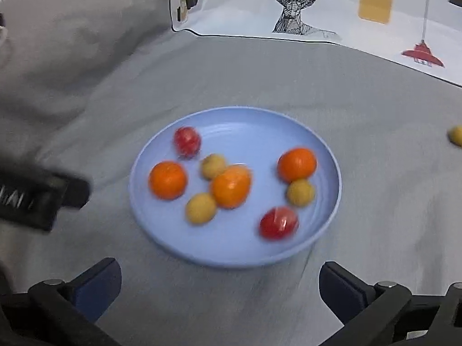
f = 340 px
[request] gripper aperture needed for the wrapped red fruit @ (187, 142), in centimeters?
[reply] About 2.9 centimeters
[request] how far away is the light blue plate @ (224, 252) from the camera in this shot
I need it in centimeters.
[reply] About 28.7 centimeters
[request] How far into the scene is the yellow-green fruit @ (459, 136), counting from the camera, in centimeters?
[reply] About 35.4 centimeters
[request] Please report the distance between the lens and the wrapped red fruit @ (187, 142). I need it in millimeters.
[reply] About 350 millimeters
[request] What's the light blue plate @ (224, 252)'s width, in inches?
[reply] About 7.9 inches
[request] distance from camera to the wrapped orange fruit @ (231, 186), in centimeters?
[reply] About 29.9 centimeters
